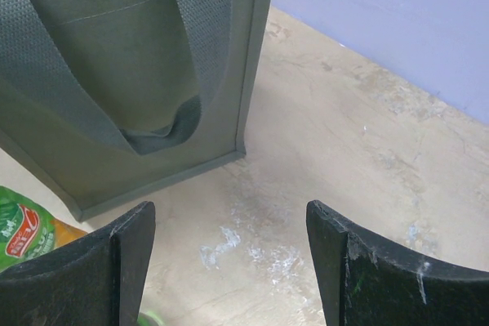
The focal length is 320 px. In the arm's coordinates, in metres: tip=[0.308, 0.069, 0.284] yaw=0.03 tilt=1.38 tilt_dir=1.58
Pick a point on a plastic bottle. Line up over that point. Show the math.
Plastic bottle: pixel (18, 231)
Spot straight below the gripper: (219, 291)
Gap right in the picture: about -0.155 m
Gap up in the picture: about 0.018 m
Picture right, in the arm's axes = (cos(yaw), sin(yaw)) = (cos(0.03), sin(0.03)) = (1.000, 0.030)
Picture up, in the arm's axes = (-sin(yaw), cos(yaw)) = (-0.030, 1.000)
Move = gap right * picture right + gap up * picture up = -0.155 * (1.000, 0.030) + 0.018 * (-0.030, 1.000) = (-0.156, 0.013) m
New position = tip + move = (0.308, 0.069) + (-0.156, 0.013) = (0.152, 0.082) m
Distance to move = sqrt((-0.156)^2 + 0.013^2) = 0.157 m
Lined up before the move (within 0.02 m)? 0.157 >= 0.02, so no
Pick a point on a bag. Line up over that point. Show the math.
Bag: pixel (110, 78)
Spot straight below the gripper: (219, 291)
Gap right in the picture: about -0.088 m
Gap up in the picture: about 0.121 m
Picture right, in the arm's axes = (cos(yaw), sin(yaw)) = (cos(0.03), sin(0.03)) = (1.000, 0.030)
Picture up, in the arm's axes = (-sin(yaw), cos(yaw)) = (-0.030, 1.000)
Move = gap right * picture right + gap up * picture up = -0.088 * (1.000, 0.030) + 0.121 * (-0.030, 1.000) = (-0.092, 0.118) m
New position = tip + move = (0.308, 0.069) + (-0.092, 0.118) = (0.216, 0.187) m
Distance to move = sqrt((-0.092)^2 + 0.118^2) = 0.150 m
Lined up before the move (within 0.02 m)? 0.150 >= 0.02, so no
